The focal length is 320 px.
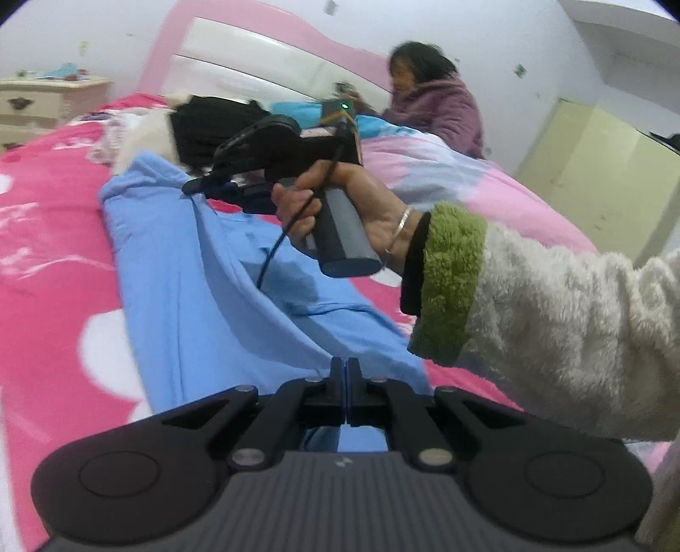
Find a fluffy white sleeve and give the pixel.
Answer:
[565, 331]

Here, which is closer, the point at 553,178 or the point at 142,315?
the point at 142,315

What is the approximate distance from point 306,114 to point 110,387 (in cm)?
74.8

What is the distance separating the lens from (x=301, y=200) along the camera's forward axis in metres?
0.22

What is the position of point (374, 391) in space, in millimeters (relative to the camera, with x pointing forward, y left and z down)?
(101, -12, 35)

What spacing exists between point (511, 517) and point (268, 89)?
4.498 ft

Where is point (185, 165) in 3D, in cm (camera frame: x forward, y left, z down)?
(44.4, 24.8, -19.7)

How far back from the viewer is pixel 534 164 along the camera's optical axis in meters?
1.58

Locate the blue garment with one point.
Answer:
(183, 272)

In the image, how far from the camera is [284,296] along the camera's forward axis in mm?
328

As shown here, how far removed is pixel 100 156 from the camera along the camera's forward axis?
398 mm

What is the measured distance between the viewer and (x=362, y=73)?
3.756ft

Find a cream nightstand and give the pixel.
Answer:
(47, 102)

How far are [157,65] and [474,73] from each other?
148.9 centimetres

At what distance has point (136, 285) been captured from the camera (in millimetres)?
231

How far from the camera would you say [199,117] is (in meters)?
0.46

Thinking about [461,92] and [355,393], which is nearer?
[355,393]

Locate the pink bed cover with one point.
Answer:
(51, 272)

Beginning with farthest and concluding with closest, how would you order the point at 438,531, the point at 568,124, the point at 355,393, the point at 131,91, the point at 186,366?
the point at 568,124
the point at 131,91
the point at 186,366
the point at 355,393
the point at 438,531

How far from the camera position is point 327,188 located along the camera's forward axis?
22.2 cm

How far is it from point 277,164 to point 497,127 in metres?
1.74
